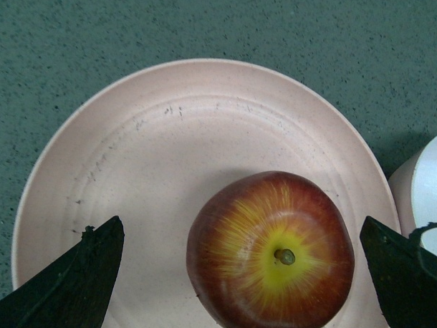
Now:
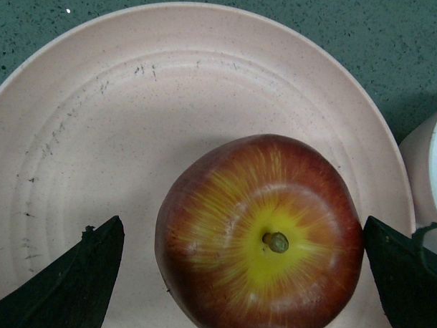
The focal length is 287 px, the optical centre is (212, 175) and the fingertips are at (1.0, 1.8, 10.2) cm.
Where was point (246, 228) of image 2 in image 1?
[262, 245]
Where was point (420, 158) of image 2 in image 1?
[405, 190]
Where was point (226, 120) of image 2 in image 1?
[241, 154]
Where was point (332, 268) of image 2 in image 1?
[328, 278]
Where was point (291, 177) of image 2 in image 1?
[297, 207]
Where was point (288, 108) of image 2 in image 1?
[293, 144]
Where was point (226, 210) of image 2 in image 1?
[248, 230]
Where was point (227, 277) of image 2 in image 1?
[248, 282]
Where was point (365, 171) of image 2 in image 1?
[360, 199]
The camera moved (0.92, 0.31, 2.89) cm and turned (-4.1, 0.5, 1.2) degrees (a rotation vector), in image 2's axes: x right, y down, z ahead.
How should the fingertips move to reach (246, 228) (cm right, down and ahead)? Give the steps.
Same point in image 1: (262, 245)
Lens distortion: small
Corrected for the turn = (262, 245) rotated by (4.1, -0.5, -1.2) degrees = (260, 222)
Parallax in x = 260 - 246 = 14 px
Pixels from centre = 260 - 212 = 48 px
Depth = (focal length * move right - pixels from centre * move ahead) / parallax = (287 * 0.92 - 48 * 2.89) / 14 = (264.04 - 138.72) / 14 = 125.32 / 14 = 9.0 cm
Right of the camera = (x - centre x) * depth / focal length = (246 - 212) * 9.0 / 287 = 1.1 cm
Down from the camera = (y - centre y) * depth / focal length = (228 - 175) * 9.0 / 287 = 1.7 cm
Offset = (right, down, depth) - fingertips = (1.1, 1.7, 9.0) - (1.0, 1.8, 10.2) = (0.1, -0.1, -1.2) cm
Between the fingers? yes
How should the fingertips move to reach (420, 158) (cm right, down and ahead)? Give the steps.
Same point in image 1: (405, 190)
Lens distortion: small
Corrected for the turn = (405, 190) rotated by (4.1, -0.5, -1.2) degrees = (401, 165)
Parallax in x = 401 - 420 = -19 px
Pixels from centre = 401 - 212 = 189 px
Depth = (focal length * move right - pixels from centre * move ahead) / parallax = (287 * 0.92 - 189 * 2.89) / (-19) = (264.04 - 546.21) / (-19) = -282.17 / (-19) = 14.9 cm
Right of the camera: about 11.0 cm
Down from the camera: about -0.9 cm
Offset = (right, down, depth) - fingertips = (11.0, -0.9, 14.9) - (1.0, 1.8, 10.2) = (10.0, -2.7, 4.7) cm
Between the fingers? no
